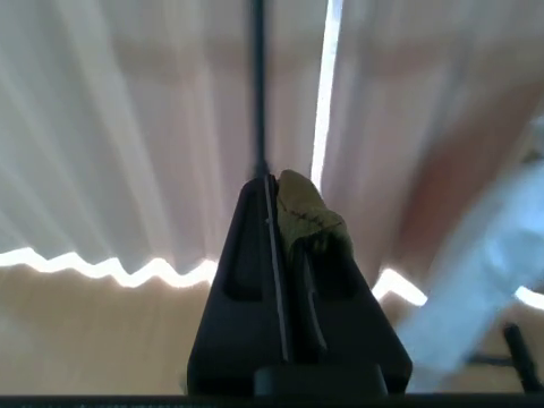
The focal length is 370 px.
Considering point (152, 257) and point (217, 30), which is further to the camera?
point (152, 257)

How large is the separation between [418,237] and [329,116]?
455 millimetres

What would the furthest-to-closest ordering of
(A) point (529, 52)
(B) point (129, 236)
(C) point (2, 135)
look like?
(B) point (129, 236) → (C) point (2, 135) → (A) point (529, 52)

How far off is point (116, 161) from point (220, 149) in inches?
9.74

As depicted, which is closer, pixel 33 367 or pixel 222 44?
pixel 222 44

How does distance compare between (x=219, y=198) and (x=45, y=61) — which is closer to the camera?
(x=45, y=61)

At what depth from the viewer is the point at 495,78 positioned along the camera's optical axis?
585 mm

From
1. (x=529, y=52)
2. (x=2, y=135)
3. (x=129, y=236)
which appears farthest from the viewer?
(x=129, y=236)

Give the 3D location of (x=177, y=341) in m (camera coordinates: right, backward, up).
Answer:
(-0.295, -1.118, -0.428)

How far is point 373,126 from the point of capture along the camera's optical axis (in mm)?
670

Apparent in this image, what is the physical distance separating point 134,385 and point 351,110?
0.97 metres

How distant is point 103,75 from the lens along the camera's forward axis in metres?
0.62

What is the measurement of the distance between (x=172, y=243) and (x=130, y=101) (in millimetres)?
476

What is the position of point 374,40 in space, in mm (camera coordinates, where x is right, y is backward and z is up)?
(150, -544, 241)

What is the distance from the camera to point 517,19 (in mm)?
513

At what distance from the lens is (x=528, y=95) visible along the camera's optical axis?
0.61 metres

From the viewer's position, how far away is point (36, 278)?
49.44 inches

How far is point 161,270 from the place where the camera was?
1.20 m

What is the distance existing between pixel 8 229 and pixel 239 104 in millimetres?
873

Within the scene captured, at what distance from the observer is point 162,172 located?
806 mm

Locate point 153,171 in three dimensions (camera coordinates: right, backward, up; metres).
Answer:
(-0.266, -0.806, 0.073)

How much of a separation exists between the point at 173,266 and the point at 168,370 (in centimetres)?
30.7

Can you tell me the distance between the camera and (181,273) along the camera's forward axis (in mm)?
1186
